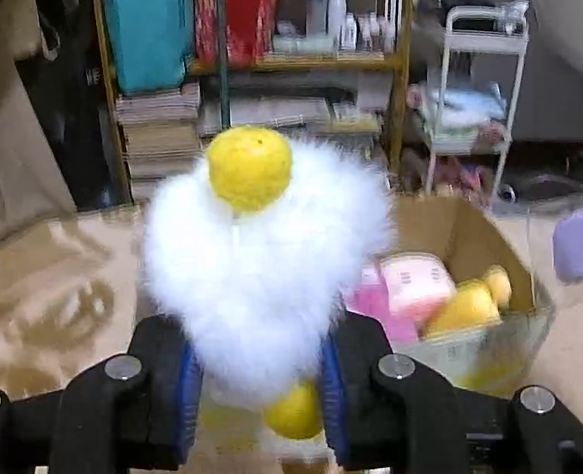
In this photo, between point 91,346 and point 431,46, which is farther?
point 431,46

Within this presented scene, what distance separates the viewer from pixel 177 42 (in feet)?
2.909

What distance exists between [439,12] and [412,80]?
0.863 feet

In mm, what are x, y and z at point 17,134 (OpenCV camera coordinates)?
(-603, -207, 882)

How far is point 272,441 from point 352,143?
3.080 ft

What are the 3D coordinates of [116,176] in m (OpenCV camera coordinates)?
(-0.437, -0.145, 1.108)

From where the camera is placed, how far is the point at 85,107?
101.4cm

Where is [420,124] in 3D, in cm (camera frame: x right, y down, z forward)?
(29.0, -24.2, 99.0)

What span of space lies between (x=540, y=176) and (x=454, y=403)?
4.808ft

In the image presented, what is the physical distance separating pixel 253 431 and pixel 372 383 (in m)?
0.200

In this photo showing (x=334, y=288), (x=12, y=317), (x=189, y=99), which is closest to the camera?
(x=334, y=288)

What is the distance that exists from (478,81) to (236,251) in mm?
1132

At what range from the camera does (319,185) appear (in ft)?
0.299

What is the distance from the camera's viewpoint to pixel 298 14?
103.6 centimetres

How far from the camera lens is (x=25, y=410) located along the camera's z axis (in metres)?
0.073

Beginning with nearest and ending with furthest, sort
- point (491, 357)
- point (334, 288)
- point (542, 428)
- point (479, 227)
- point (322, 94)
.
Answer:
point (542, 428), point (334, 288), point (491, 357), point (479, 227), point (322, 94)

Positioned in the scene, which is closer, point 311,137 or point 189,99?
point 189,99

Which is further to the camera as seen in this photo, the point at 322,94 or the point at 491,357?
the point at 322,94

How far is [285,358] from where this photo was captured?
0.297ft

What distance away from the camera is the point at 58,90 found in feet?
3.214

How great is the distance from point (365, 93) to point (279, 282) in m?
1.090

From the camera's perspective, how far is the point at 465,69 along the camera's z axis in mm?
1074

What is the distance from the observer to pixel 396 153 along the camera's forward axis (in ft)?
3.702
